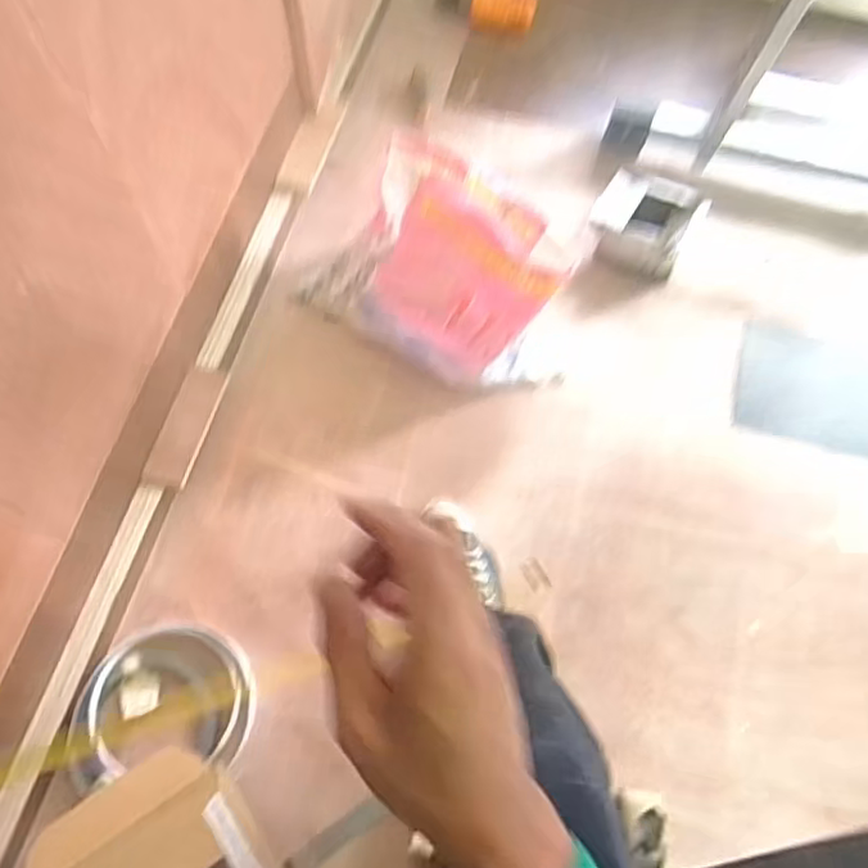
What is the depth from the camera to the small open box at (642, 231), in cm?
116.7
